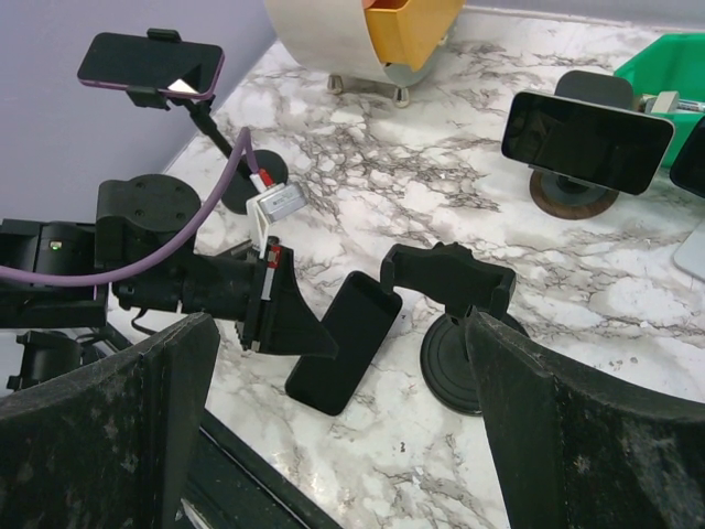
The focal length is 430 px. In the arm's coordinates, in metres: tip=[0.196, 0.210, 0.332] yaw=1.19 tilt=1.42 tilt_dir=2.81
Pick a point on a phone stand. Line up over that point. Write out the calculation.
Phone stand: pixel (568, 198)
Spot straight below the gripper: (454, 450)
Error right in the picture: about 0.159 m
Error up in the picture: about 0.249 m
Picture right, in the arm's axes = (cos(yaw), sin(yaw)) = (cos(1.19), sin(1.19)) = (0.372, 0.928)
Picture up, in the arm's axes = (-sin(yaw), cos(yaw)) = (-0.928, 0.372)
Move = error right * picture right + error up * picture up = 0.159 * (0.372, 0.928) + 0.249 * (-0.928, 0.372) = (-0.172, 0.240) m
New position = tip + move = (0.196, 0.210) + (-0.172, 0.240) = (0.024, 0.450) m
Distance to move = sqrt((-0.172)^2 + 0.240^2) = 0.295 m
Lined up to begin with (within 0.02 m)? 0.295 >= 0.02, so no
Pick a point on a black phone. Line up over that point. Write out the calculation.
Black phone: pixel (182, 71)
Spot straight below the gripper: (454, 450)
Error right in the picture: about -0.209 m
Error up in the picture: about 0.349 m
Picture right, in the arm's axes = (cos(yaw), sin(yaw)) = (cos(1.19), sin(1.19)) = (0.372, 0.928)
Picture up, in the arm's axes = (-sin(yaw), cos(yaw)) = (-0.928, 0.372)
Move = error right * picture right + error up * picture up = -0.209 * (0.372, 0.928) + 0.349 * (-0.928, 0.372) = (-0.402, -0.064) m
New position = tip + move = (0.196, 0.210) + (-0.402, -0.064) = (-0.206, 0.146) m
Distance to move = sqrt((-0.402)^2 + (-0.064)^2) = 0.407 m
Lined up to begin with (within 0.02 m)? 0.407 >= 0.02, so no
